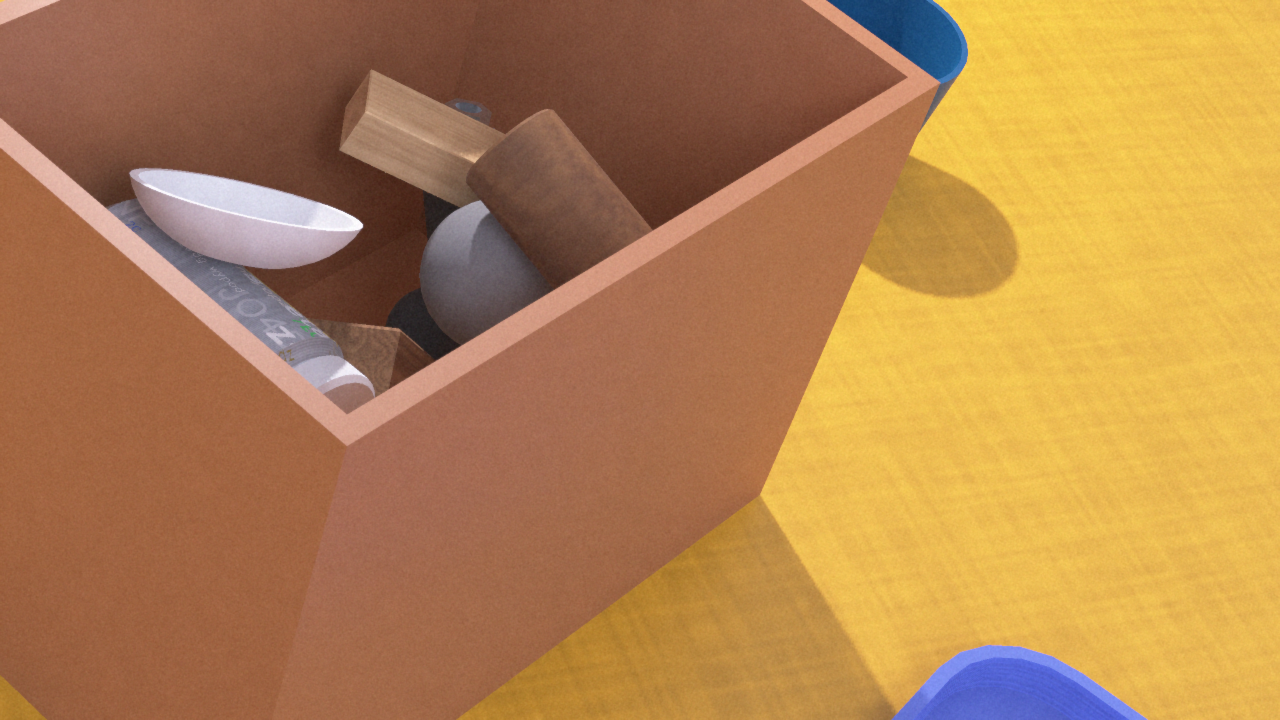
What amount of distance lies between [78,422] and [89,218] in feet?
0.255

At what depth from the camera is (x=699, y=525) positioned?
104.1 cm

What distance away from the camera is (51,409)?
82.4 centimetres

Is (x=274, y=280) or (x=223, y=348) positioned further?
(x=274, y=280)

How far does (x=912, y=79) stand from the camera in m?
0.929

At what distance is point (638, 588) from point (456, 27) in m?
0.234

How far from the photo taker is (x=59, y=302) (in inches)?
31.33

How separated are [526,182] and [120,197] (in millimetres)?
147

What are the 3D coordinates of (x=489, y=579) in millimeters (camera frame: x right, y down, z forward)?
(-51, 74, 891)

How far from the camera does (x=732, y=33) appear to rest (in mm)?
974

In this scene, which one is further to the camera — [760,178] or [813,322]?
[813,322]

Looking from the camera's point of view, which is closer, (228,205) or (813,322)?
(228,205)

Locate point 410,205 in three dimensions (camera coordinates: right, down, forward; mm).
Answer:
(-97, -65, 1117)

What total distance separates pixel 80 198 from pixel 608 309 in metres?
0.164

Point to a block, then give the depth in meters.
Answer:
(414, 138), 0.960 meters

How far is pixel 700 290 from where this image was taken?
87.5 centimetres

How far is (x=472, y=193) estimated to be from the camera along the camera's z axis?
977 millimetres

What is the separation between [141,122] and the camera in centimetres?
91.7
